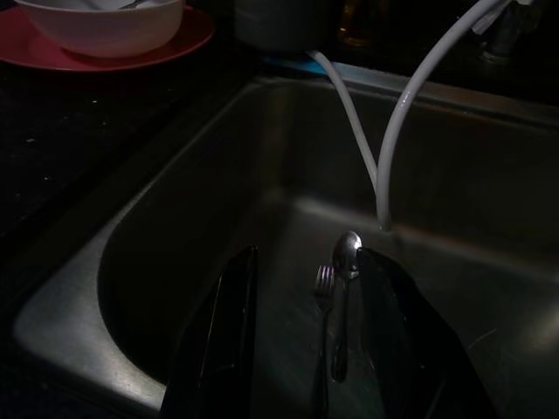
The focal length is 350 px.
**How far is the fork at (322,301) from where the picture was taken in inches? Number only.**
17.0

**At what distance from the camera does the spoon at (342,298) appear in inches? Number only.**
17.1

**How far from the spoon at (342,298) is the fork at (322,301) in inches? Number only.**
1.0

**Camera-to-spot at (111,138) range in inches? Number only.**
9.9

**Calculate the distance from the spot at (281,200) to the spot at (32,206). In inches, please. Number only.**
13.3

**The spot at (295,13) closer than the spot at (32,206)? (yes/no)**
no

